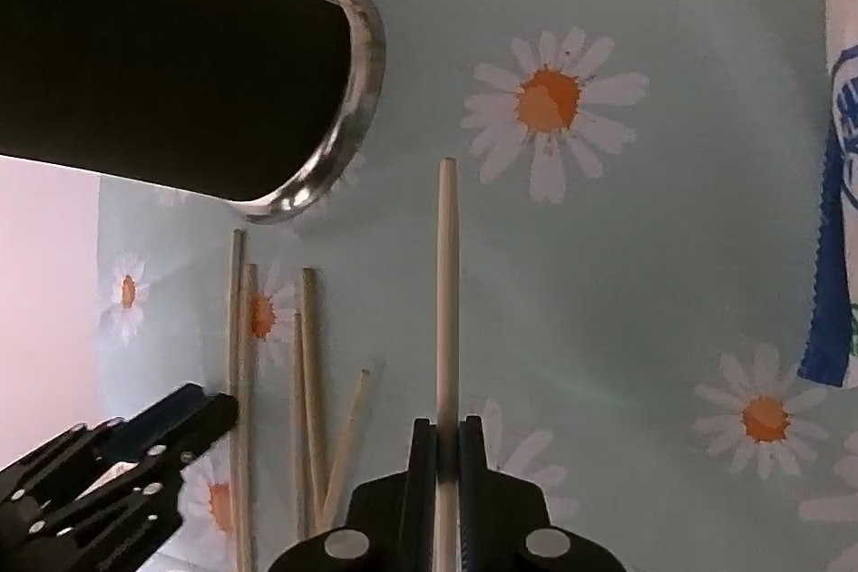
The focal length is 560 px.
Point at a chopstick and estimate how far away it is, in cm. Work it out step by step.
Pixel: (309, 273)
Endpoints: (309, 267), (317, 510)
Size in the image = √((317 − 309)² + (510 − 267)²) = 243 px
Actual size ≈ 10.1 cm
Distance = focal length × actual size / size in the image = 560 × 10.1 / 243 = 23.3 cm
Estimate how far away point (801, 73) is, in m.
0.124
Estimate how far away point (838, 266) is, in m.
0.118
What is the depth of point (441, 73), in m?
0.193
